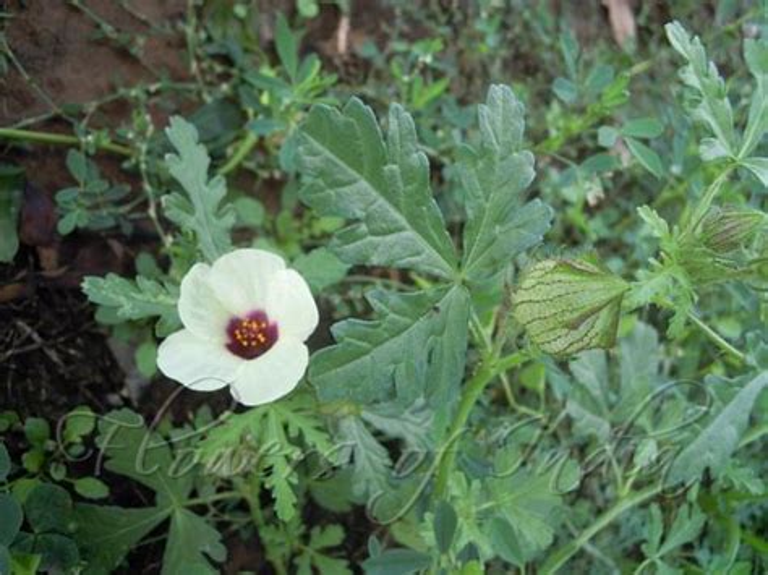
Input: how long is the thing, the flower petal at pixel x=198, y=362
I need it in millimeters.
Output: 20 mm
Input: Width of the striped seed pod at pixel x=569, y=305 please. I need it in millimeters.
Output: 22 mm
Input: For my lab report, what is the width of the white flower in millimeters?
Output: 39 mm
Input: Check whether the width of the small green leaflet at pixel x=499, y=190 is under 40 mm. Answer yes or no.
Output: yes
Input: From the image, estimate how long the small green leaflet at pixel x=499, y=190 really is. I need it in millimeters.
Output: 45 mm
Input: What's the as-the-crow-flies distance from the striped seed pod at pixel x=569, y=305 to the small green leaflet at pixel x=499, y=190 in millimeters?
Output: 35 mm
